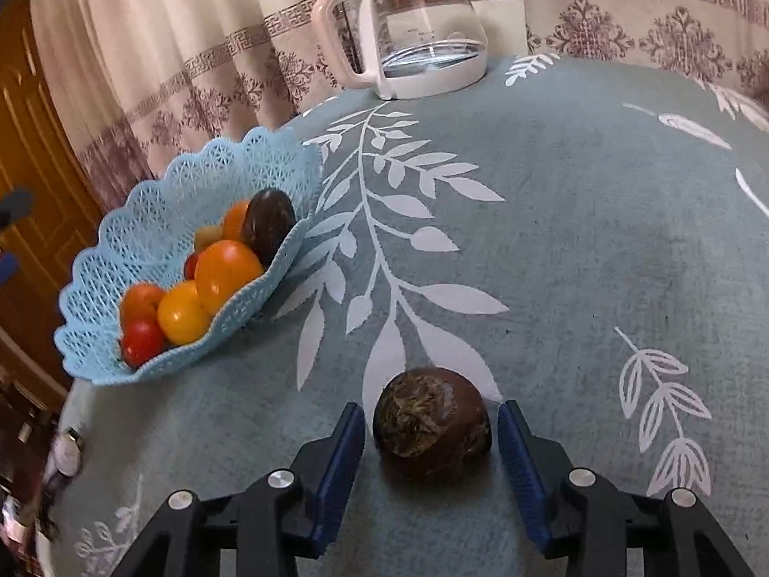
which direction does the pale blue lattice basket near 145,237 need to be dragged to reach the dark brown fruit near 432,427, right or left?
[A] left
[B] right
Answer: B
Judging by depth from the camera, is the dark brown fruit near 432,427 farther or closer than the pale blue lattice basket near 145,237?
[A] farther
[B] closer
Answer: B
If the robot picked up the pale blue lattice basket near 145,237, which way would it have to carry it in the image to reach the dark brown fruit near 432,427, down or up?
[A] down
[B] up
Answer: A
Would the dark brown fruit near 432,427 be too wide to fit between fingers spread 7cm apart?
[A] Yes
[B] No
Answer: B
